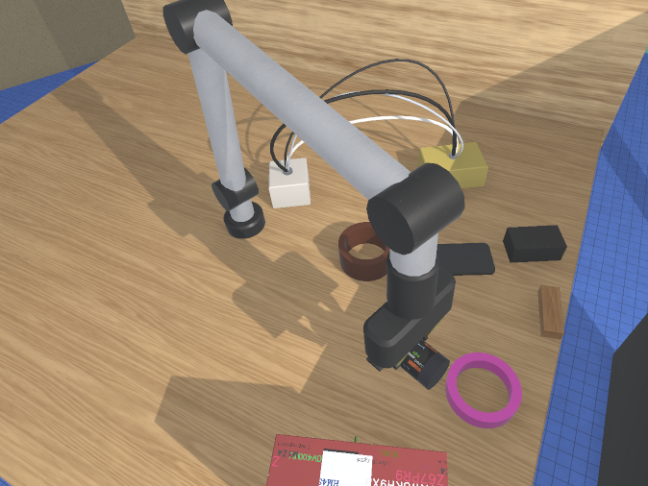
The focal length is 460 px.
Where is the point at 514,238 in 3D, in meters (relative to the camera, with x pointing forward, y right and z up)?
(0.798, 0.333, 0.008)

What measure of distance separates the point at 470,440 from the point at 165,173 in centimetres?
82.0

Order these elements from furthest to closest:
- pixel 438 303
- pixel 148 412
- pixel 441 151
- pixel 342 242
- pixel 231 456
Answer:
pixel 441 151 > pixel 342 242 > pixel 148 412 > pixel 231 456 > pixel 438 303

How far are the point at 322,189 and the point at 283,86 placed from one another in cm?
50.7

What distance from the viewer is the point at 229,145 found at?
72.9 centimetres

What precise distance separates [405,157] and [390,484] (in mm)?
734

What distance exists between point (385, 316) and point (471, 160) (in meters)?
0.528

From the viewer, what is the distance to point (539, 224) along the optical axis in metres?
0.865

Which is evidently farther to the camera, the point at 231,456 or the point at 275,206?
the point at 275,206

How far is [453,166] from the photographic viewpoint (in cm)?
90.8

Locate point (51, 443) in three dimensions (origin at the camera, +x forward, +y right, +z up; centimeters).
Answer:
(67.8, -39.1, -28.7)

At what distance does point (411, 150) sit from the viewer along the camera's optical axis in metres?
1.036

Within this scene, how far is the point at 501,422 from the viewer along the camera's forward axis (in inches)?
24.58

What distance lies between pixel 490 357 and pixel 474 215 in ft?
1.025

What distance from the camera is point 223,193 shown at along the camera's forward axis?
811mm

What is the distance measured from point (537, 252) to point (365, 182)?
50.6 cm

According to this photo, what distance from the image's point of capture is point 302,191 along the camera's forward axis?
3.008ft

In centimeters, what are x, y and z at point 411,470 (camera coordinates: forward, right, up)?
(43.5, 8.1, -21.1)

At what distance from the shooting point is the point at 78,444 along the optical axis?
67.4cm

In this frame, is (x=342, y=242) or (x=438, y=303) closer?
(x=438, y=303)

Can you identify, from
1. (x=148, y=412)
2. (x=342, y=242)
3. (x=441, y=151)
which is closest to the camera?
(x=148, y=412)

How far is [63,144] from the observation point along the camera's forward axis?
115.7 centimetres
